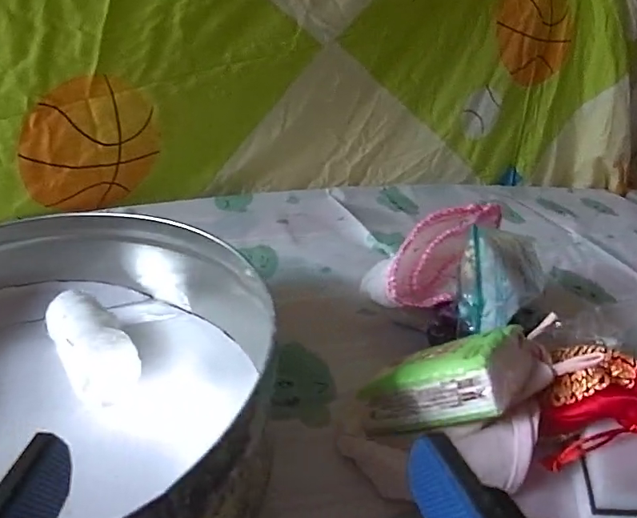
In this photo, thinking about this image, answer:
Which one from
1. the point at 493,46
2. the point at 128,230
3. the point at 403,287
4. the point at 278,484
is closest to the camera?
the point at 278,484

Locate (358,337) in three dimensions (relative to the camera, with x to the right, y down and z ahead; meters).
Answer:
(0.024, 0.047, 0.292)

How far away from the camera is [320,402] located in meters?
0.238

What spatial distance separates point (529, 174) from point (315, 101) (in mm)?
324

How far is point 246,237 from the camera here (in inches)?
16.71

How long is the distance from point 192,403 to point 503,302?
0.156 m

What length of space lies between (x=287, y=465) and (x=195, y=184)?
36.7cm

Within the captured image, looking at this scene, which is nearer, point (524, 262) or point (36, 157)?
point (524, 262)

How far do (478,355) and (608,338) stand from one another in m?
0.196

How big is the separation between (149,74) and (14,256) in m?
0.225

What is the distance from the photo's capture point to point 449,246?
275 mm

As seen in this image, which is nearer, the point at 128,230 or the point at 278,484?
the point at 278,484

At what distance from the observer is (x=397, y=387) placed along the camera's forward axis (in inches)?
7.71

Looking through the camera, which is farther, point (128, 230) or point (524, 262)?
point (128, 230)

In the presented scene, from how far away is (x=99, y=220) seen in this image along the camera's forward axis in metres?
0.280

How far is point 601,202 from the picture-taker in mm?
604

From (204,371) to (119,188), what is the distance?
301 millimetres

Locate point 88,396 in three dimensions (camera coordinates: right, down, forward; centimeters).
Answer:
(-10.7, 6.4, 20.5)

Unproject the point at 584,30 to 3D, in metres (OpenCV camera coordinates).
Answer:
(0.379, -0.319, 0.554)

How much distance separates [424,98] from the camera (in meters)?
0.549

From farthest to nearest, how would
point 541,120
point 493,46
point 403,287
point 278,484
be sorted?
point 541,120
point 493,46
point 403,287
point 278,484

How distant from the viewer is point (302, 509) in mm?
177

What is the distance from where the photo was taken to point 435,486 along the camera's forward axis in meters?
0.098
